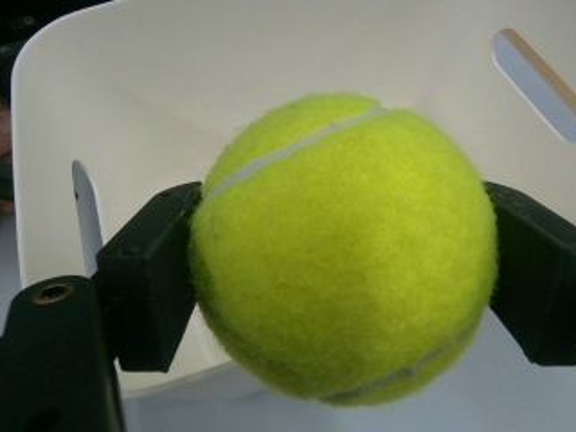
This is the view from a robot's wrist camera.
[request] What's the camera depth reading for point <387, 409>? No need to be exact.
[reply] The camera is 9in from point <387, 409>.
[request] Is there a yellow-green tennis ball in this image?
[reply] Yes
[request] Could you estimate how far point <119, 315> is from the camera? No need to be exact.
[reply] 3in.
